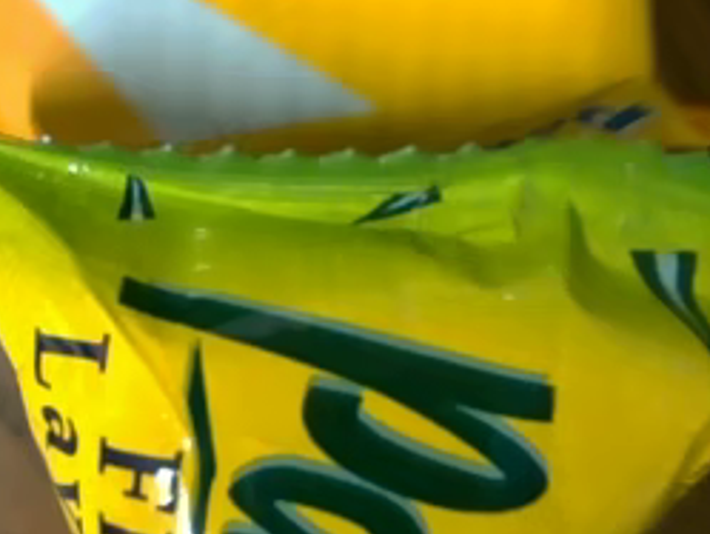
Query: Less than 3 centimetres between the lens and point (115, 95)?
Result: No.
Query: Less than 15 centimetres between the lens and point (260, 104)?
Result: Yes.
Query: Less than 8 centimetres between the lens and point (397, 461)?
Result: Yes.
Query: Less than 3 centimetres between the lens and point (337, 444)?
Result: No.
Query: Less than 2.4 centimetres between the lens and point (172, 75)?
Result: No.
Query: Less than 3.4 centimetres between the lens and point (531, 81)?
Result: No.
